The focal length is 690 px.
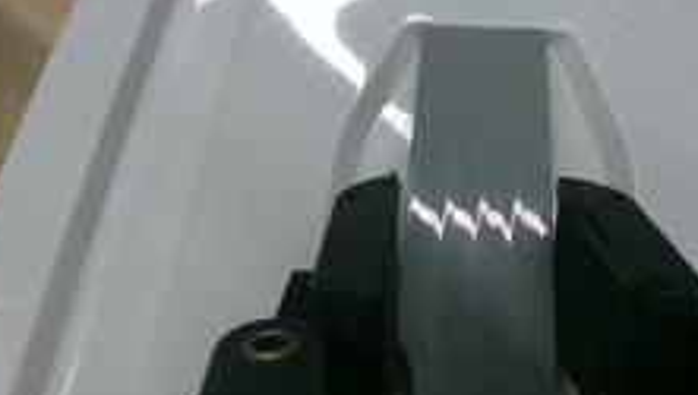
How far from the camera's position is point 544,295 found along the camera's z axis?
0.10 m

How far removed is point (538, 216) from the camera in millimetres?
110

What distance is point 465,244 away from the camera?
0.11 m

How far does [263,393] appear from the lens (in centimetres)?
6.3

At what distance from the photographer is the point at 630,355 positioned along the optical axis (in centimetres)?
7.2

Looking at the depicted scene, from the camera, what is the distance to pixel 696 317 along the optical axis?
0.07 m

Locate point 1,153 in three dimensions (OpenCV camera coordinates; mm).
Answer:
(-141, -18, 295)

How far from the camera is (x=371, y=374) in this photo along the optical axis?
0.250 ft

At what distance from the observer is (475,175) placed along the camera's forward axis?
118 millimetres

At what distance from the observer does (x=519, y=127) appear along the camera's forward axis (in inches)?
4.94
